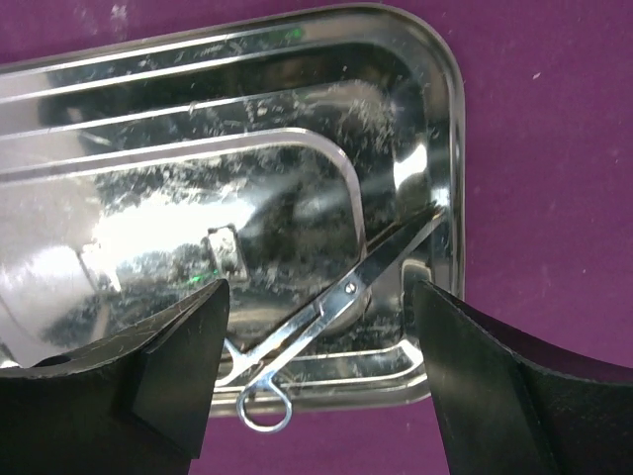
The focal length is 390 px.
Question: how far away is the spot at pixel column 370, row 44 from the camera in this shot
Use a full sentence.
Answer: Looking through the camera, the spot at pixel column 370, row 44 is about 124 millimetres away.

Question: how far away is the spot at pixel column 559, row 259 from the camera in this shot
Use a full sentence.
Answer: Looking through the camera, the spot at pixel column 559, row 259 is about 155 millimetres away.

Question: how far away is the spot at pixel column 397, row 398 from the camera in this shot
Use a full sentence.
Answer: Looking through the camera, the spot at pixel column 397, row 398 is about 190 millimetres away.

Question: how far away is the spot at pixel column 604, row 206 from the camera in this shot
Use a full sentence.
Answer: Looking through the camera, the spot at pixel column 604, row 206 is about 145 millimetres away.

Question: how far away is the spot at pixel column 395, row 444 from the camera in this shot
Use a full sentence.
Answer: Looking through the camera, the spot at pixel column 395, row 444 is about 208 millimetres away.

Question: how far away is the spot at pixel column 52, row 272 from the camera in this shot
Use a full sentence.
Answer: Looking through the camera, the spot at pixel column 52, row 272 is about 171 millimetres away.

